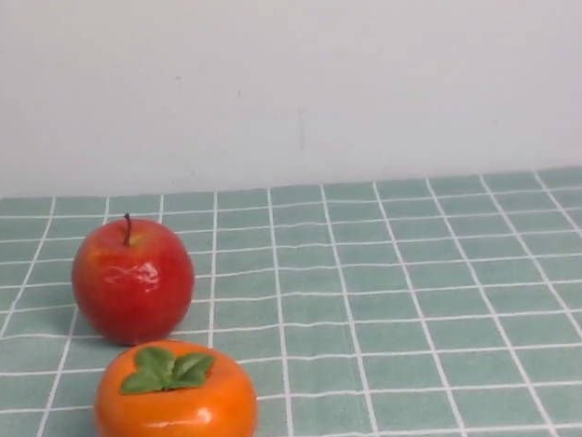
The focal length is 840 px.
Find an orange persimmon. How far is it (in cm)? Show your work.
Position in the image: (176, 397)
Edges: (95, 400), (255, 429)
Apparent size = √((255 − 95)² + (429 − 400)²) = 163 px
Physical size ≈ 8.2 cm
Depth = focal length × physical size / apparent size = 840 × 8.2 / 163 = 42.3 cm
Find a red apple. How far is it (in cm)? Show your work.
Position in the image: (130, 268)
Edges: (78, 306), (188, 256)
Apparent size = √((188 − 78)² + (306 − 256)²) = 121 px
Physical size ≈ 7.8 cm
Depth = focal length × physical size / apparent size = 840 × 7.8 / 121 = 54.1 cm
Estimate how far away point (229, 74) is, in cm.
73.2
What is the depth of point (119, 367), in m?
0.437
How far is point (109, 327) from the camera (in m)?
0.546
